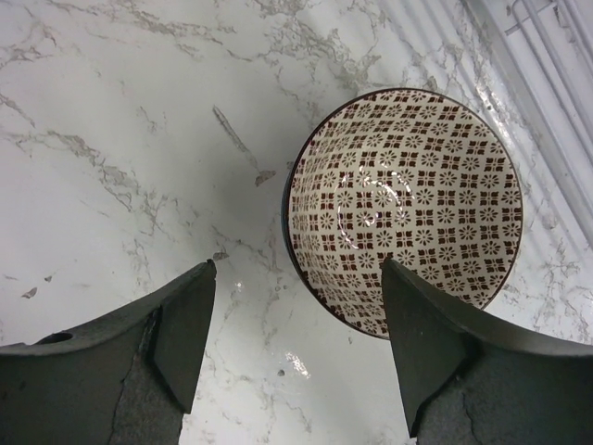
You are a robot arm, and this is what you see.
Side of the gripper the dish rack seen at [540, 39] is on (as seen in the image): right
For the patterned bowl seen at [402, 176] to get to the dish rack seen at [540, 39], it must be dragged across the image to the right.
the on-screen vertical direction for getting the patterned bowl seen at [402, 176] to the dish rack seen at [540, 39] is up
